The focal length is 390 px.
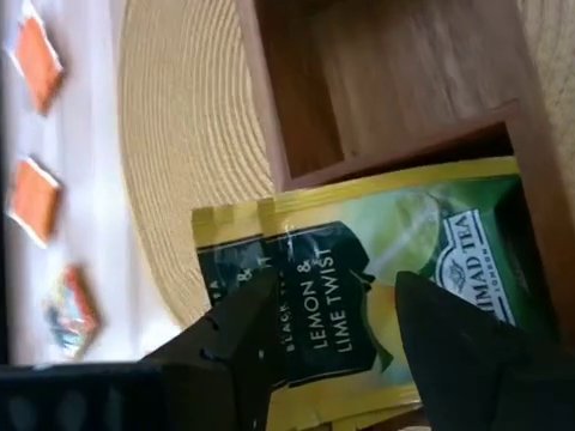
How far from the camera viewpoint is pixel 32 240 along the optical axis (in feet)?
1.26

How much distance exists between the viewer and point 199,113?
8.87 inches

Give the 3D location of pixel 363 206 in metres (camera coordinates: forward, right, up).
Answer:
(0.109, 0.022, 0.003)

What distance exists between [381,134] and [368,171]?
0.05 m

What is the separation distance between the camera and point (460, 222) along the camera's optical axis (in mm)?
104

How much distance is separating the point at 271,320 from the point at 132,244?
0.715ft

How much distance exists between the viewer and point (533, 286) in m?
0.10

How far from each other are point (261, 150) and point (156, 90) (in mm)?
99

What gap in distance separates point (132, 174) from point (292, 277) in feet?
0.66

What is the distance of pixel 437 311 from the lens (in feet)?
0.26

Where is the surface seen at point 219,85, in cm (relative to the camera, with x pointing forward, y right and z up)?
(21.4, -3.7, 7.1)

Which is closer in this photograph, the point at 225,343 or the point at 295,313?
the point at 225,343

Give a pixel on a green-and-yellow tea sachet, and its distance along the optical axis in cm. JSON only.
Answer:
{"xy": [405, 232], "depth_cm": 10.6}

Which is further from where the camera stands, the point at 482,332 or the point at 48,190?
the point at 48,190

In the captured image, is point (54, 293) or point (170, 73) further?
point (54, 293)

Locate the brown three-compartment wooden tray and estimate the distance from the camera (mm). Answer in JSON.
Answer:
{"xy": [401, 72], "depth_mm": 151}

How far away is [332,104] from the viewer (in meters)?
0.17

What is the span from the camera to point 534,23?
4.85 inches

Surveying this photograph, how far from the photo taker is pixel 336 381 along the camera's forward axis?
104 millimetres
